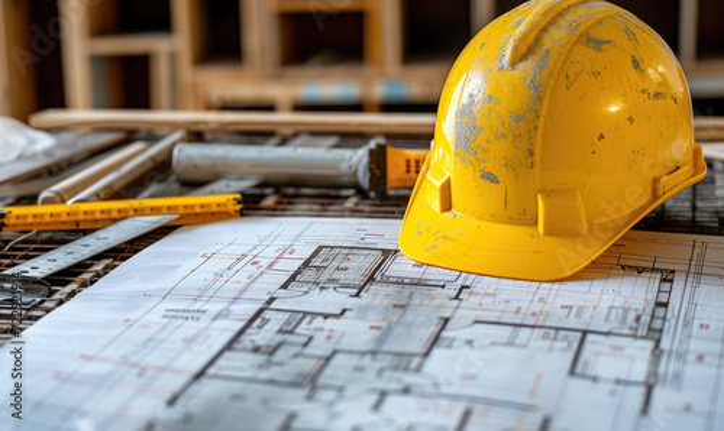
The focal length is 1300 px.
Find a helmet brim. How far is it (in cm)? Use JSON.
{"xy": [510, 239], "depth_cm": 108.7}
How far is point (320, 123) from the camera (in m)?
1.54
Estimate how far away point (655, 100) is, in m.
1.10
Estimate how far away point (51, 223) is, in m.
1.19
